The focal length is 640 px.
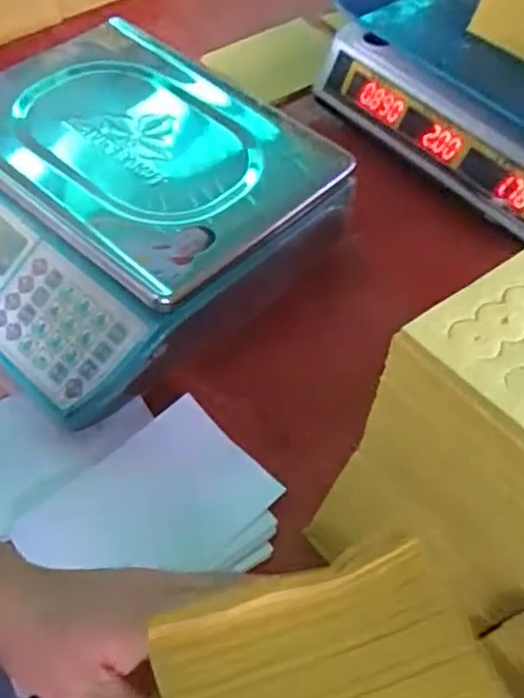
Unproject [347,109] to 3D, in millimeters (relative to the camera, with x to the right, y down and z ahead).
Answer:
(85, -251, 739)

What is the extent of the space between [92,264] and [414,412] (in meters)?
0.269

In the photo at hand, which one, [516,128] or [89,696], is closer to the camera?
[89,696]

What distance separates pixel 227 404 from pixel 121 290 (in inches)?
4.93

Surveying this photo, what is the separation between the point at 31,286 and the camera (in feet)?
1.590

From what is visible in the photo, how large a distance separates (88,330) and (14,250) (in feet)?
0.327

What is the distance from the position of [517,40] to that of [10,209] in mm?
526

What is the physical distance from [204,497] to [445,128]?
0.446 metres

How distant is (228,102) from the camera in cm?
57.0

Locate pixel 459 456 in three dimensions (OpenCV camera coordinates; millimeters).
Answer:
(92, 54, 313)

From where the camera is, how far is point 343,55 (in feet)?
2.360

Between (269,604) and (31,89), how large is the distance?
1.630ft

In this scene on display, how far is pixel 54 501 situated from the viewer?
1.440ft

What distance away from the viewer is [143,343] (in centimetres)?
46.0

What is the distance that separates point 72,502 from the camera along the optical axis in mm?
441

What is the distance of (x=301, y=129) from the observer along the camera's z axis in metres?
0.583

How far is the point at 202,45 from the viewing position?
2.867 ft

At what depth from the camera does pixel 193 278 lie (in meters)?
0.468

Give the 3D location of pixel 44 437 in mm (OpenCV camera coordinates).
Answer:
(-168, 70, 468)
